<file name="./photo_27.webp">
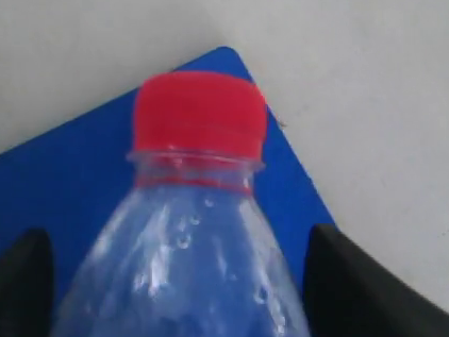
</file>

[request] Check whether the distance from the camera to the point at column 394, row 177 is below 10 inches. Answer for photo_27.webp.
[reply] Yes
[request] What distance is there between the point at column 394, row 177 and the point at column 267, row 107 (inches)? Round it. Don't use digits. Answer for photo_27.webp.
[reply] Two inches
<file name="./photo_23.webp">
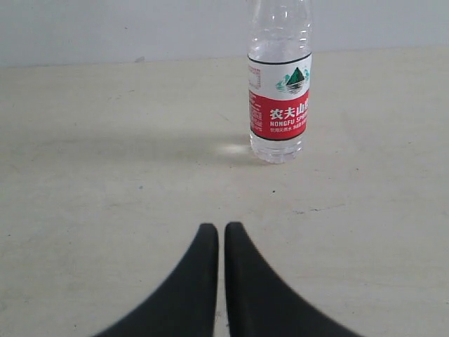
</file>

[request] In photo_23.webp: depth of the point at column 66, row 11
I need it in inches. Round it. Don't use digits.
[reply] Twenty-four inches
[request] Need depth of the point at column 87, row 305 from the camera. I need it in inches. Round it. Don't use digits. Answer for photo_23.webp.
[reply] Eleven inches
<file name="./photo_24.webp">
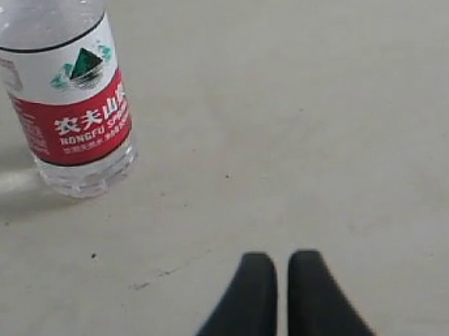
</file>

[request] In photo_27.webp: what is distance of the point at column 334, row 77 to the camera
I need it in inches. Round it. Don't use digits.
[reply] Seven inches
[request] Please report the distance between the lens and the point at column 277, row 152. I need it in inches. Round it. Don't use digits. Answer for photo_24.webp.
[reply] Eighteen inches
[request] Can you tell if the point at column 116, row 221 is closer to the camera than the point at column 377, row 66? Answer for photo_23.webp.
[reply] Yes
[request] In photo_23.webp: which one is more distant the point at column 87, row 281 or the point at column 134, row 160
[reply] The point at column 134, row 160
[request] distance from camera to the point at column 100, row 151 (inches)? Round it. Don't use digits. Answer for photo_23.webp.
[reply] Eighteen inches
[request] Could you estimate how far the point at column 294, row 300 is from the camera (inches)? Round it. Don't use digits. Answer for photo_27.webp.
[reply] Four inches
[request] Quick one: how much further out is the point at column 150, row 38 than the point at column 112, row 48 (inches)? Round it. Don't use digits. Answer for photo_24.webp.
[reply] Seven inches
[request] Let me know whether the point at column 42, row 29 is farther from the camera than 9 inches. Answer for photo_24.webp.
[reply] Yes
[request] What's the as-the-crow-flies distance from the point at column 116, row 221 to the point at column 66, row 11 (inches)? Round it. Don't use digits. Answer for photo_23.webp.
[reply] Eighteen inches
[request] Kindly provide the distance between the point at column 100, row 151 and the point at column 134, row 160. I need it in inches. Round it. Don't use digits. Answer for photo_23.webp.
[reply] Two inches
